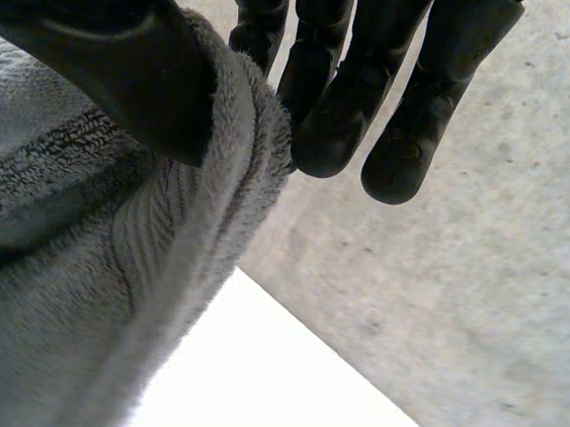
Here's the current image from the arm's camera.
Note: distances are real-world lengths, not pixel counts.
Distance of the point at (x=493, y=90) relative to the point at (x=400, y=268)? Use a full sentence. The direct distance between the point at (x=400, y=268) and the point at (x=493, y=90) works out to 11.5 inches.
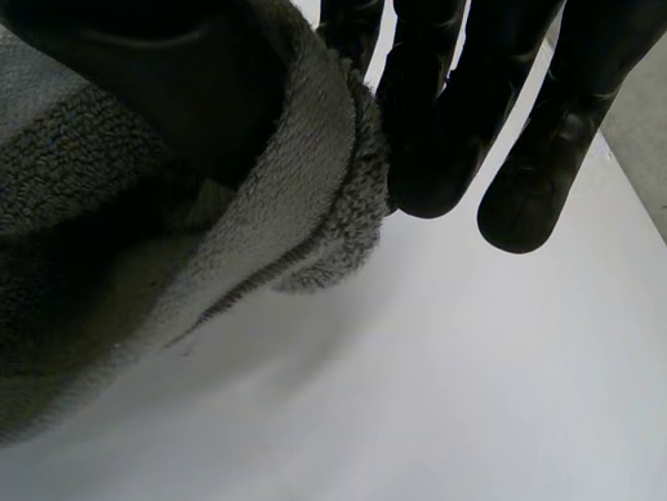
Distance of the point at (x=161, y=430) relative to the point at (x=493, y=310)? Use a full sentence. The direct distance between the point at (x=493, y=310) and the point at (x=161, y=430) works out to 7.6 inches.
